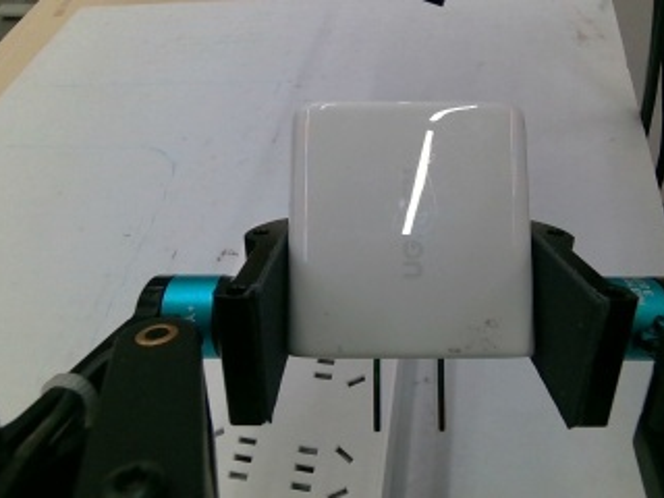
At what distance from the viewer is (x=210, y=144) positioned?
1.106ft

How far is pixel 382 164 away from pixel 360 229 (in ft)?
0.044

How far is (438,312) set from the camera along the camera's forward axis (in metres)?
0.088

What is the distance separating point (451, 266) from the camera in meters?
0.086

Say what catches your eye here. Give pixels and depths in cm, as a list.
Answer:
- charger (411, 239): 8.7 cm

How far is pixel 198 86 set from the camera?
15.20 inches

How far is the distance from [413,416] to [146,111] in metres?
0.320

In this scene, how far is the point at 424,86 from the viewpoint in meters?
0.336

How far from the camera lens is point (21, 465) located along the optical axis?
0.190 ft

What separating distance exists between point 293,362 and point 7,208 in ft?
0.880

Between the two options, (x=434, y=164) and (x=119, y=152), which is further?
(x=119, y=152)

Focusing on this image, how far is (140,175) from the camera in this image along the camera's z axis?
1.080ft

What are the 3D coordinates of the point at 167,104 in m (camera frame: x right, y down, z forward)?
(-0.135, -0.119, 0.377)

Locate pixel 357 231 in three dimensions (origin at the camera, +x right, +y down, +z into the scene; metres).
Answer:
(0.005, -0.003, 0.088)

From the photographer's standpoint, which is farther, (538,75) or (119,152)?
(119,152)

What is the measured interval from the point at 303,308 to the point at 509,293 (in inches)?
1.61

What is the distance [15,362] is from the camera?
254mm

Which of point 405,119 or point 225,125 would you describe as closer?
point 405,119
